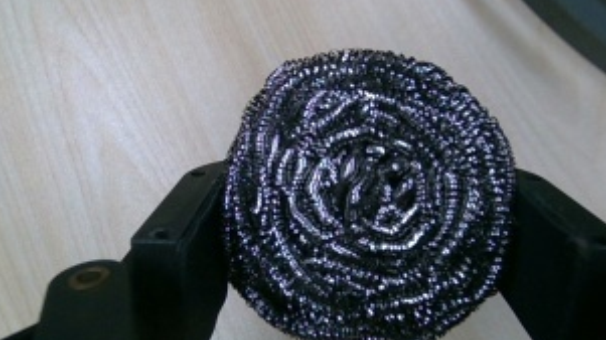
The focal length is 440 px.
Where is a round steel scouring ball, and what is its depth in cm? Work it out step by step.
Location: (371, 190)
Edges: (227, 185), (508, 220)
Size in pixels = √((508 - 227)² + (220 - 185)²) = 283 px
Physical size ≈ 4.6 cm
Depth = focal length × physical size / size in pixels = 440 × 4.6 / 283 = 7.2 cm
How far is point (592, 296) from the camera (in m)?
0.06
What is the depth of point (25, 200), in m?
0.17
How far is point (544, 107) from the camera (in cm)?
16.6
